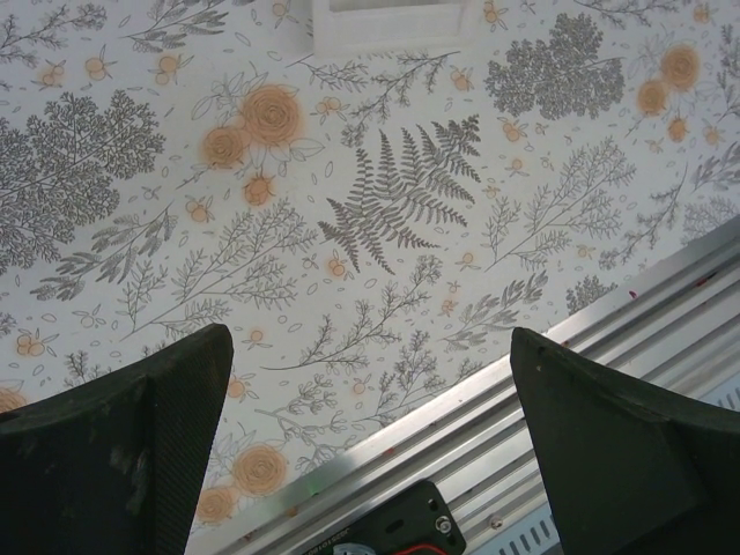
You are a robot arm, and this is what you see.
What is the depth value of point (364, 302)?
About 0.354 m.
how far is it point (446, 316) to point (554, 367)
About 0.251 m.
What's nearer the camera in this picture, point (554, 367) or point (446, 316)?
Point (554, 367).
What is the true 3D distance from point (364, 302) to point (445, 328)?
About 0.071 m.
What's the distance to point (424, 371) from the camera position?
About 0.367 m.
